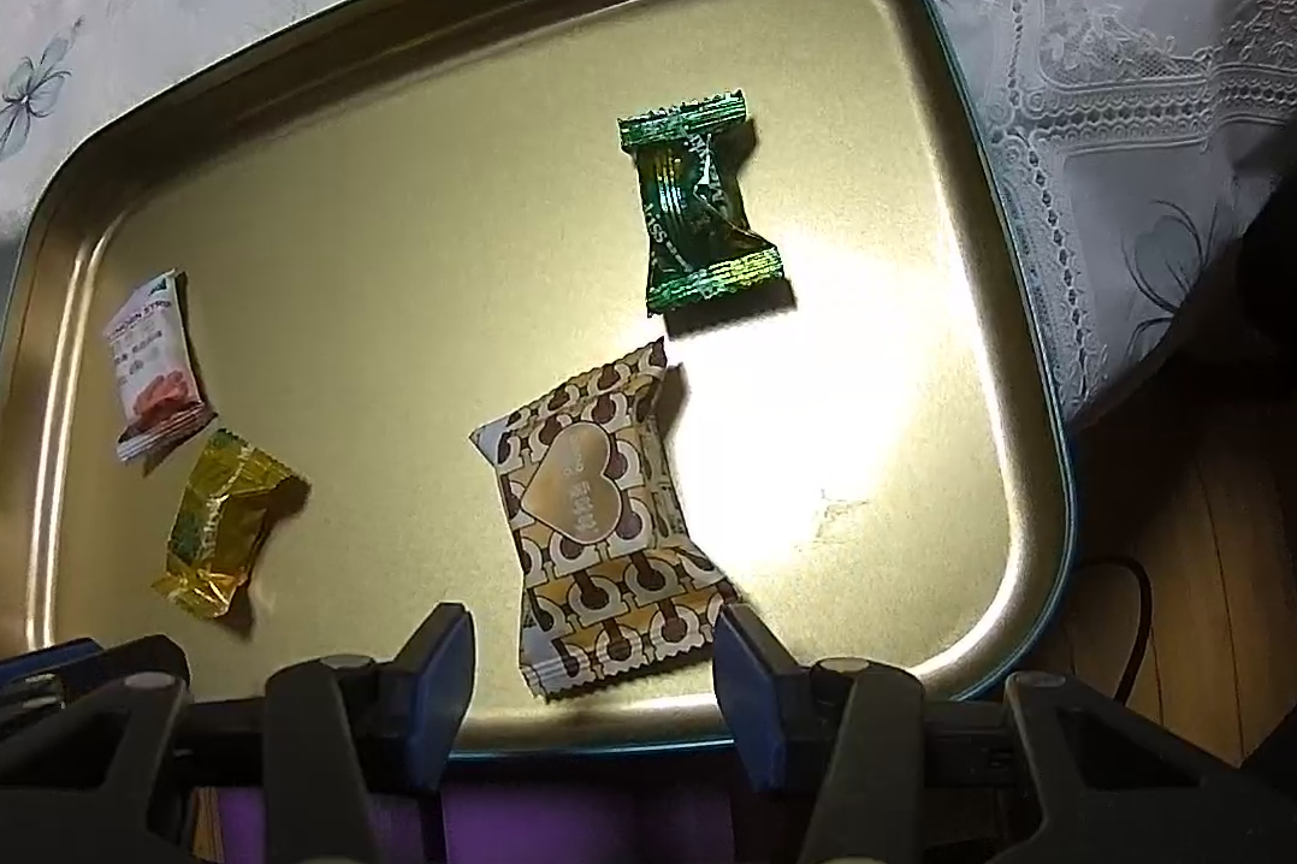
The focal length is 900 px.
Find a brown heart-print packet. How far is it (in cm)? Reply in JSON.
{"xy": [621, 591], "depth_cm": 18.7}
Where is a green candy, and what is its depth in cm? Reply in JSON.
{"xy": [708, 254], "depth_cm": 20.7}
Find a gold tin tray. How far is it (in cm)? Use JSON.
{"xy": [394, 200], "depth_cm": 25.9}
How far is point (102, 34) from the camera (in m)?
0.372
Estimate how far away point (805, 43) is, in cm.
22.3
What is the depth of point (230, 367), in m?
0.266
